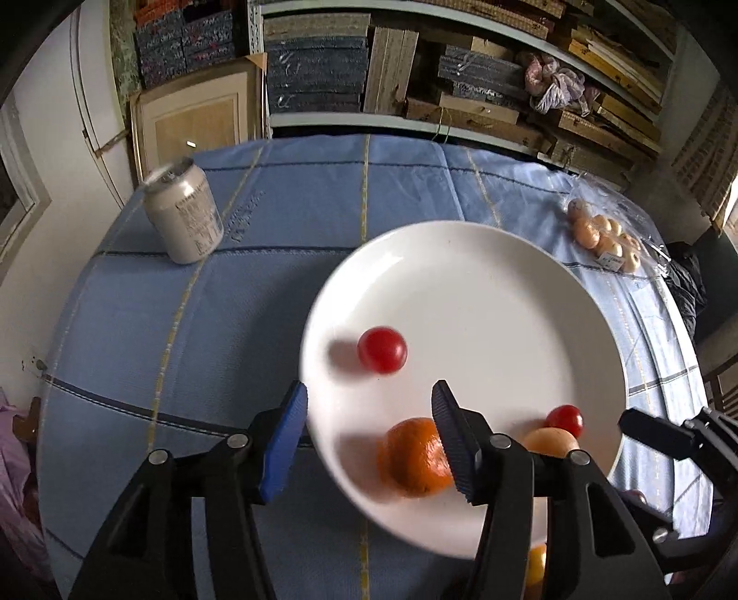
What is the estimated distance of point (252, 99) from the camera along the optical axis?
0.748 metres

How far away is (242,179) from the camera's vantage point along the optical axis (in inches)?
12.13

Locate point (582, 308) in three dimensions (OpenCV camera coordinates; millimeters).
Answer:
(193, -6, 206)

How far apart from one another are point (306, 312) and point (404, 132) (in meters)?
1.087

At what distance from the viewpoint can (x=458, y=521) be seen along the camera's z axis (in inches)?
4.98

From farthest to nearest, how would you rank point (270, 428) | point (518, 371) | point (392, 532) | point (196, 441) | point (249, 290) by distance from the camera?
point (249, 290)
point (518, 371)
point (196, 441)
point (392, 532)
point (270, 428)

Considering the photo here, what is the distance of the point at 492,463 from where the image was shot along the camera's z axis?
0.066 m

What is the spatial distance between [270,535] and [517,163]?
1.811 feet

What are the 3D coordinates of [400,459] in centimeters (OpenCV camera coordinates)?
(1.4, 6.9, 12.2)

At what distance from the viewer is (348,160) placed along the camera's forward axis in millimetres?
338

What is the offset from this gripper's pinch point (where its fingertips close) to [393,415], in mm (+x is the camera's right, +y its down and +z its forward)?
(15, 29, 41)

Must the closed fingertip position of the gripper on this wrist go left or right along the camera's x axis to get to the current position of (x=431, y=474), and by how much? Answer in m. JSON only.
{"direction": "right", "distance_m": 0.030}

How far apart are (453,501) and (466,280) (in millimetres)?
174

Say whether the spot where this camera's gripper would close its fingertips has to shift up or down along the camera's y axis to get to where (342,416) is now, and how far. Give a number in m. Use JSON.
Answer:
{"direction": "down", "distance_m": 0.025}

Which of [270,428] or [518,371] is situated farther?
[518,371]

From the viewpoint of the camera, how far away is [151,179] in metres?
0.172

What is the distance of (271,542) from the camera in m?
0.126

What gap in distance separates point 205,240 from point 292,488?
21.7 cm

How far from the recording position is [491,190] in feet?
1.081

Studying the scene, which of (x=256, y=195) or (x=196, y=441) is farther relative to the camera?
(x=256, y=195)

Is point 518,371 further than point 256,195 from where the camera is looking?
No

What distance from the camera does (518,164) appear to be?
37.7 cm

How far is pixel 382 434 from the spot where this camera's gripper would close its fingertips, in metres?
0.050

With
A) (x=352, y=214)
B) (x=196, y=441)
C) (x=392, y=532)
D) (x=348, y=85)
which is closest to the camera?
(x=392, y=532)

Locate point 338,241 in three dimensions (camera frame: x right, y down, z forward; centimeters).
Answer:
(-3.0, -6.8, 25.8)

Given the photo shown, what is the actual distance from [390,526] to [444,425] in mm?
69

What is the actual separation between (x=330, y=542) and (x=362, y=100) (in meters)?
1.250
